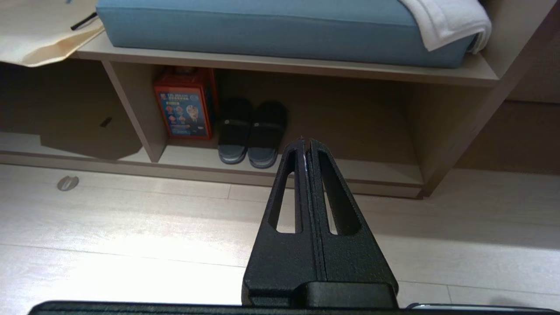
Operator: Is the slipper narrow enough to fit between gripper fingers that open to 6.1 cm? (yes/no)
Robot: no
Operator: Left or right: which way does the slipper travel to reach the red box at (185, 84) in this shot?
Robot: left
